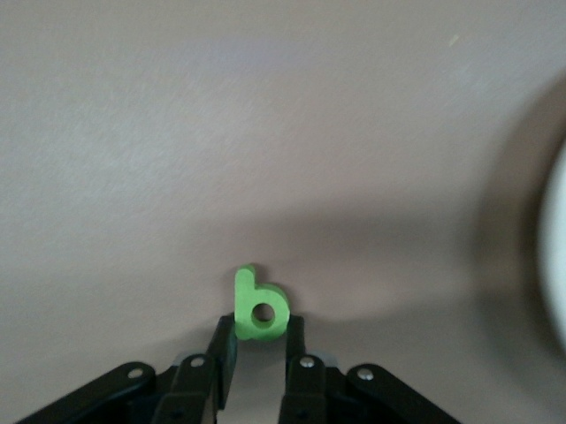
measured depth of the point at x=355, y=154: 15.8 centimetres
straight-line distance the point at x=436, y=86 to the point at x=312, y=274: 10.4 centimetres
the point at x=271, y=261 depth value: 16.1 centimetres
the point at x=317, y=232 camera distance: 16.0 centimetres
